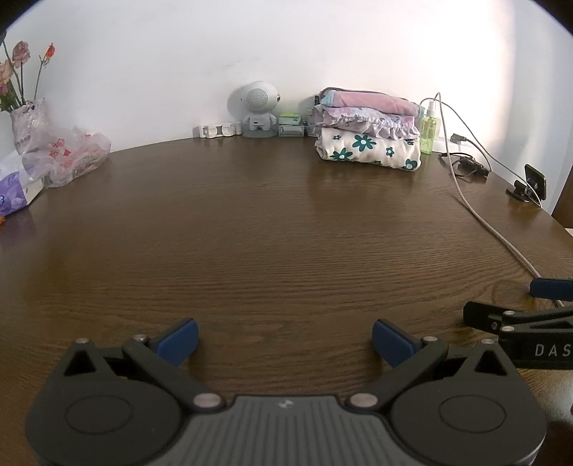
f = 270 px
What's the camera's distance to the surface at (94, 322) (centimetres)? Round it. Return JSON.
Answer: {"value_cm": 16}
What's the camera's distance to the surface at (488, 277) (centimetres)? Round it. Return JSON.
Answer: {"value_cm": 20}
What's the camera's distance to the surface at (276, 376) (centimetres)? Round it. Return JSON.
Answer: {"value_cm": 14}
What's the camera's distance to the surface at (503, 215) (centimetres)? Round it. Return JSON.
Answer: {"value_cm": 30}
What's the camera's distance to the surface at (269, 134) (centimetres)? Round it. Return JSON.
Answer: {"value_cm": 55}
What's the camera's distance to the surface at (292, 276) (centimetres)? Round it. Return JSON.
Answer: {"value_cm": 20}
